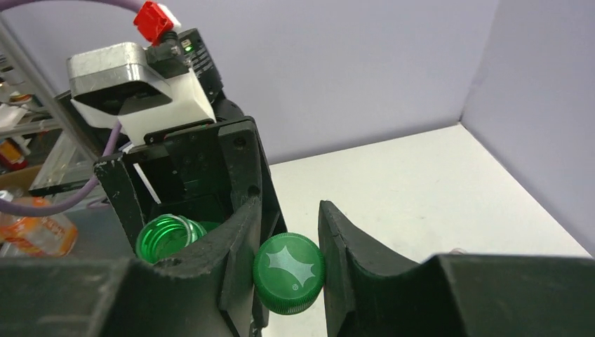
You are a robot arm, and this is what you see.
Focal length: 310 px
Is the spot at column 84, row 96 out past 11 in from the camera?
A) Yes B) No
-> B)
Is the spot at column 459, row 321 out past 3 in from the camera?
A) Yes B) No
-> B)
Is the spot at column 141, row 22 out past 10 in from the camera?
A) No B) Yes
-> A)
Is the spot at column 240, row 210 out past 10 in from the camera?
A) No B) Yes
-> A)
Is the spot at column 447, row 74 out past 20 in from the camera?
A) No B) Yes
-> B)
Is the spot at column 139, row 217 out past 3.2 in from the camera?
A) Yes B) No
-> A)
